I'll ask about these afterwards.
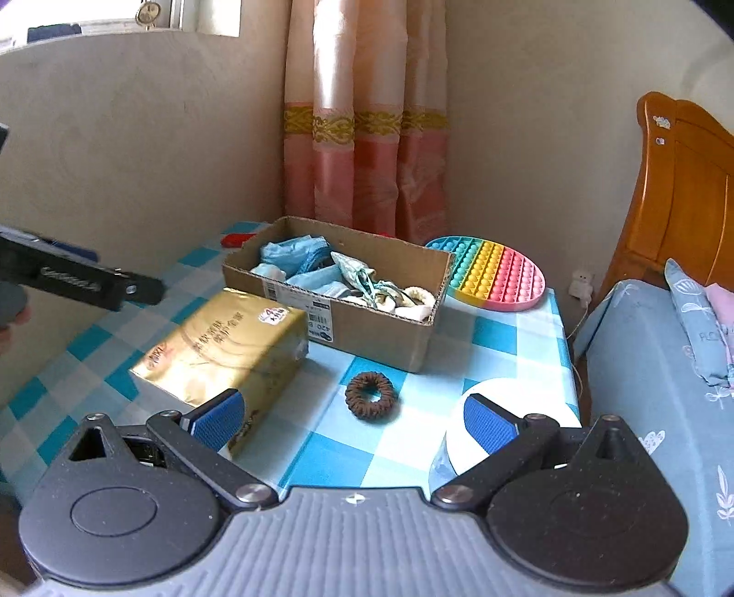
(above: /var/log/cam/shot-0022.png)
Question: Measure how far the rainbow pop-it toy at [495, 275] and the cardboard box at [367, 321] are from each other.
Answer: 0.262 m

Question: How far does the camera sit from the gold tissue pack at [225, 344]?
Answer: 0.253 m

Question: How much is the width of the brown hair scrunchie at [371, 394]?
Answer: 0.047 m

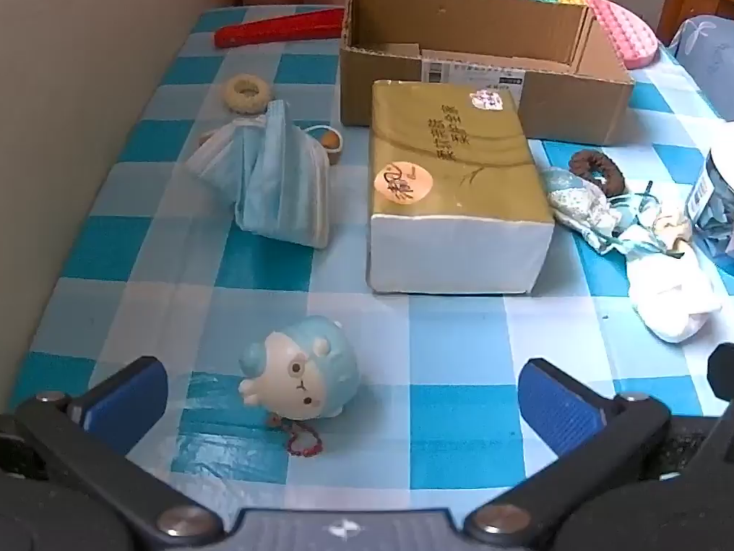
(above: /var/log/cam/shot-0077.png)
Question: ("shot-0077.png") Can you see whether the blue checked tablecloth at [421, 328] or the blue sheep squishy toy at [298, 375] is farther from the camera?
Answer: the blue checked tablecloth

